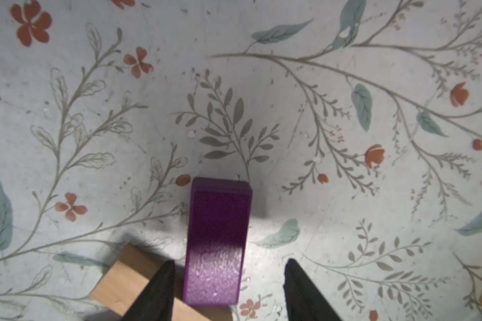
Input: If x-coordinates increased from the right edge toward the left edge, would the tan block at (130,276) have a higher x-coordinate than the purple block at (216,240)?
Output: Yes.
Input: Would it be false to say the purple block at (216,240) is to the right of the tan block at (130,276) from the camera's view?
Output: No.
